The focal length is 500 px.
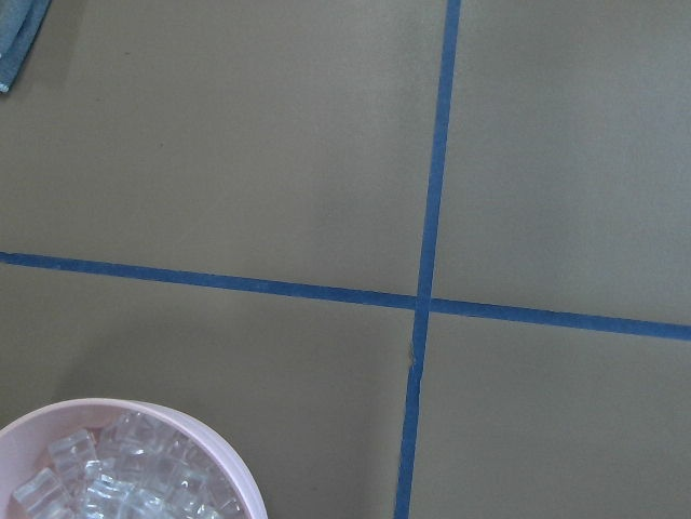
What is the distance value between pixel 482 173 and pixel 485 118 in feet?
0.139

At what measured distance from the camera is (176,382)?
14.85 inches

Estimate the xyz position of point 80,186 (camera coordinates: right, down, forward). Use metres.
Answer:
(-0.217, -0.058, 0.406)

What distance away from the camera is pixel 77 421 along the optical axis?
0.323m

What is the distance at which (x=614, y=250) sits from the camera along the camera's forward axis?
0.352m

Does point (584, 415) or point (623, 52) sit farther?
point (623, 52)

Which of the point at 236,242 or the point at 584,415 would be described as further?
the point at 236,242

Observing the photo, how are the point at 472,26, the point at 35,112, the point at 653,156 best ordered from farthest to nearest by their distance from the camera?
the point at 35,112 > the point at 472,26 > the point at 653,156

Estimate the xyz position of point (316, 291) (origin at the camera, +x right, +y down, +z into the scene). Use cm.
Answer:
(-2.2, 2.5, 37.3)

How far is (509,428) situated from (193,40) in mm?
386

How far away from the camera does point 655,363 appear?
1.116 feet

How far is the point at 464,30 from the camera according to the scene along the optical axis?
0.383 m

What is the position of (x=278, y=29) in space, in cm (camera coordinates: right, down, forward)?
(-5.5, -18.4, 40.2)

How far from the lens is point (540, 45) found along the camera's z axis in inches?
14.75

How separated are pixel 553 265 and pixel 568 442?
0.122 m

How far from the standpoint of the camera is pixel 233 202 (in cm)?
38.9

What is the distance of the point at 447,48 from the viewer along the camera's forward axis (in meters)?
0.383

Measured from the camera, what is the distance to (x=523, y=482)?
1.119ft

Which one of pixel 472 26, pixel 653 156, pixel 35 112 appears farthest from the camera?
pixel 35 112

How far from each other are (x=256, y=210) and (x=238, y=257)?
0.039 metres

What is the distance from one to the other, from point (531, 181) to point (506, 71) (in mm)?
86

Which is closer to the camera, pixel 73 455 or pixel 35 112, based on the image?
pixel 73 455

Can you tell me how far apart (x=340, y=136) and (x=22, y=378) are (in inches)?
12.38
